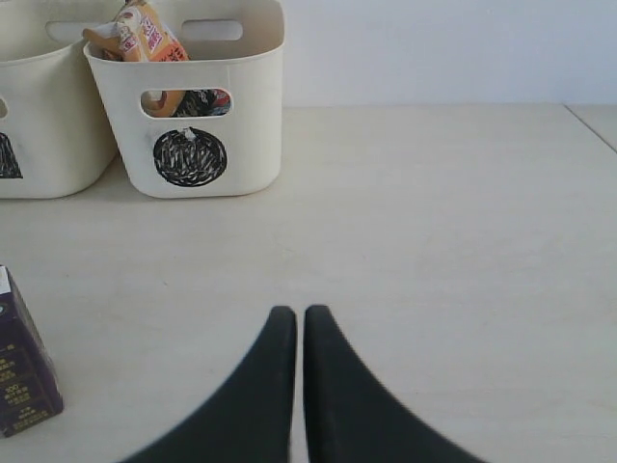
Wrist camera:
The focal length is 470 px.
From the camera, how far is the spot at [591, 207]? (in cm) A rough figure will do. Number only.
46

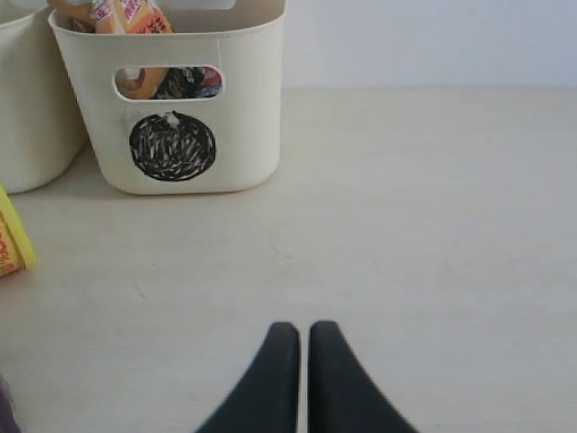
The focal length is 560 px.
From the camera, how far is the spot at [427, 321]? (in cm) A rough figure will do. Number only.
36

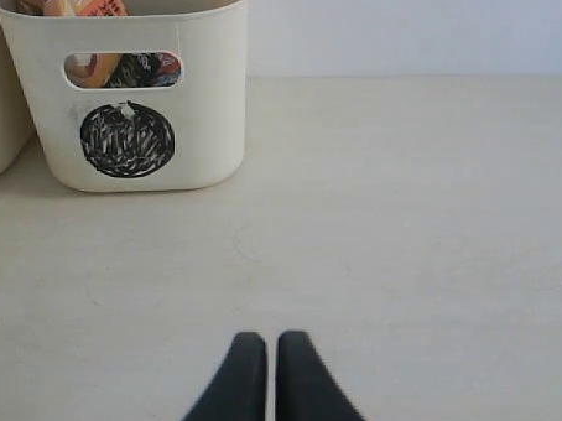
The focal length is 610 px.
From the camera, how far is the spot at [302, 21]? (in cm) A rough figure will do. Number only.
63

